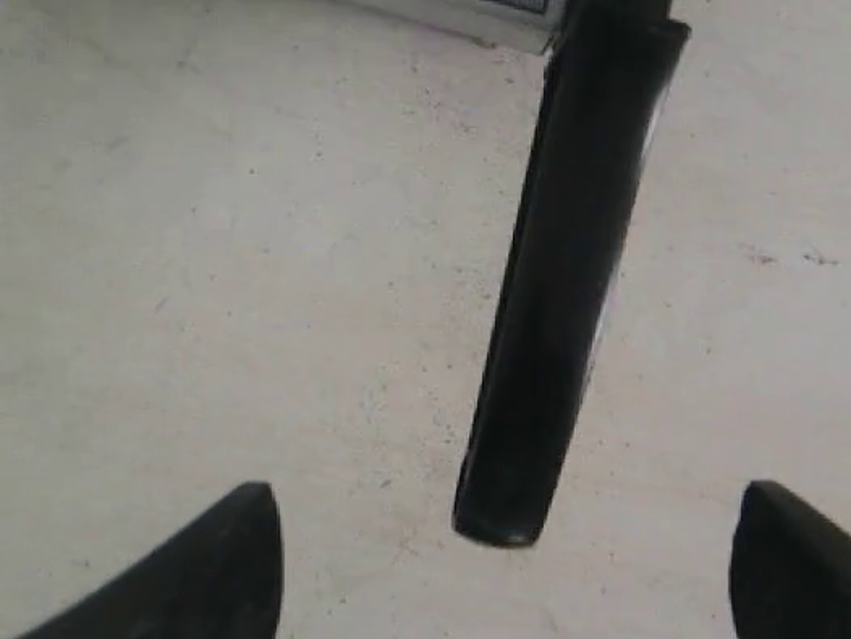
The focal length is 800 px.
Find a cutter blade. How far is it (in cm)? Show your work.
Pixel: (568, 261)
Edge pixels: (513, 237), (617, 268)
Apparent size = sqrt((617 - 513)^2 + (268 - 237)^2) = 109 px
Physical size: about 1.3 cm
Depth = focal length * physical size / apparent size = 800 * 1.3 / 109 = 9.5 cm
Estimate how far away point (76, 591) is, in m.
0.221
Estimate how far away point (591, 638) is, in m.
0.230
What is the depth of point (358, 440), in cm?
21.8
